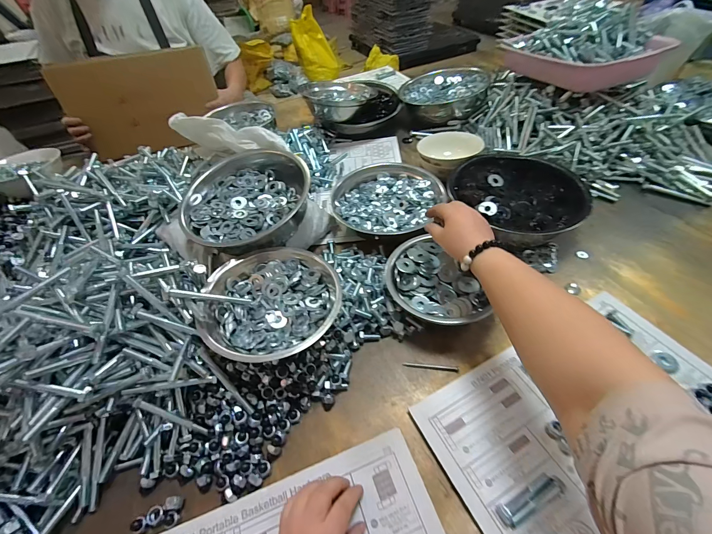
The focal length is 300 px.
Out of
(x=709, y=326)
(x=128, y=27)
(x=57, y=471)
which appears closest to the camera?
(x=57, y=471)

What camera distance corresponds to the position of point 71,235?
1.825 feet

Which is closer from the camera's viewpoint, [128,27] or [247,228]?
[247,228]

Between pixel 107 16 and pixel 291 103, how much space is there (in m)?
0.542

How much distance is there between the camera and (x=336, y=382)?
1.371 ft

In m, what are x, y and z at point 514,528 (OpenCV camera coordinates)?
(0.163, 0.269, 0.312)

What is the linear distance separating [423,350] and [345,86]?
0.761m

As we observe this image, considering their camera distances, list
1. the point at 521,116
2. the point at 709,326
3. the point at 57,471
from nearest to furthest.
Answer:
the point at 57,471
the point at 709,326
the point at 521,116

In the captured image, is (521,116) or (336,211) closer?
(336,211)

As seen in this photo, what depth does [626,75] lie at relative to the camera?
737mm

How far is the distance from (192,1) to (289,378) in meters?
1.166

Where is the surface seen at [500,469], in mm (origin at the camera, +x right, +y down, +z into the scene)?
(166, 234, 349)

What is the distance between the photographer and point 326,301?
0.424 metres

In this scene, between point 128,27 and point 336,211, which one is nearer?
point 336,211

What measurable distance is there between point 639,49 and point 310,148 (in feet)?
2.456

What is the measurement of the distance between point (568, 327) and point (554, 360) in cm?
3.0

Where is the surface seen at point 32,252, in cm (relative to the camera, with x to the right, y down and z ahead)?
(-59.8, -2.6, 56.2)

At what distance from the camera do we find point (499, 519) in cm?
31.9

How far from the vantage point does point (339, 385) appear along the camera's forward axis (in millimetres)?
418

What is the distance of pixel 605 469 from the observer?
0.626 feet

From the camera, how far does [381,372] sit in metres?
0.437

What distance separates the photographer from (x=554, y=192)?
23.73 inches

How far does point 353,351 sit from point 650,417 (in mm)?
331
